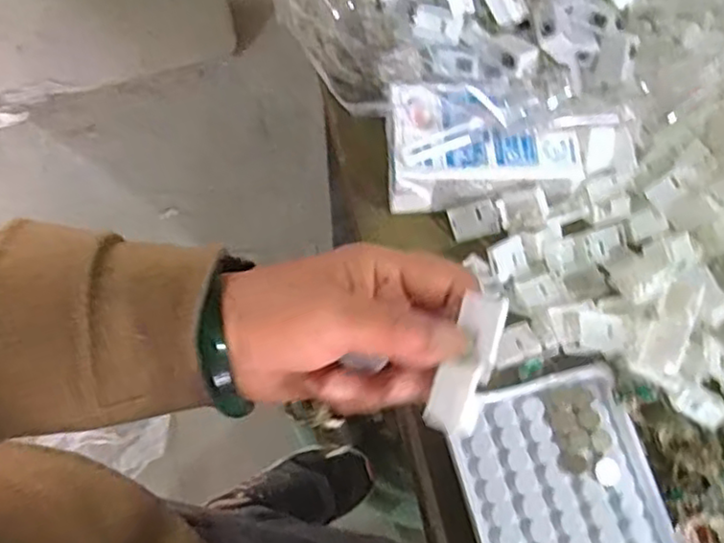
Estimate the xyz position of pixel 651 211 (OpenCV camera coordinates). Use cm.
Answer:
(16.8, -3.5, 38.8)

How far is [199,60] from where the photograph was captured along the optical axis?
129.0cm

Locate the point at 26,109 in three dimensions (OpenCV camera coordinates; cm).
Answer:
(-61.3, -29.5, 125.1)

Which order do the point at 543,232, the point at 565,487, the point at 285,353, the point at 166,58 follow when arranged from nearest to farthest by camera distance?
the point at 285,353 → the point at 565,487 → the point at 543,232 → the point at 166,58

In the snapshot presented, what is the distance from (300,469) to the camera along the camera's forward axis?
2.705 feet

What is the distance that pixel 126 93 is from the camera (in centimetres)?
128.1

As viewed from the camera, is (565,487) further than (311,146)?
No

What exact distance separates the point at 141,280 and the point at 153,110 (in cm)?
110.2

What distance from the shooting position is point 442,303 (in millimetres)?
281

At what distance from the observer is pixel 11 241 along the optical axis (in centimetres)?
30.4

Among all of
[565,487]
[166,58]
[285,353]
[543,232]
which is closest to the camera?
[285,353]

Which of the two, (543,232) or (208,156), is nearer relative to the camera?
(543,232)

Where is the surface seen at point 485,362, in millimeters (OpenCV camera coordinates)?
(48, 36, 260)

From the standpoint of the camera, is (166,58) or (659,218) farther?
(166,58)

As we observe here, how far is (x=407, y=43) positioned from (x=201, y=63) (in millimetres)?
996

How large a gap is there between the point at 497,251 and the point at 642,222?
95 millimetres

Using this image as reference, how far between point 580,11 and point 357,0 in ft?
0.415

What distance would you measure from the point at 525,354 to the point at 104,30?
1.077 metres

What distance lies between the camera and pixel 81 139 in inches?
50.11

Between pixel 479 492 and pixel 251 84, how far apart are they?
3.587 ft

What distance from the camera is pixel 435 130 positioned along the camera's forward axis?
38.3 centimetres

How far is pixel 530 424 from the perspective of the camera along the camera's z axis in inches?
13.41

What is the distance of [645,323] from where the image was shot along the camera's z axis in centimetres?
34.8
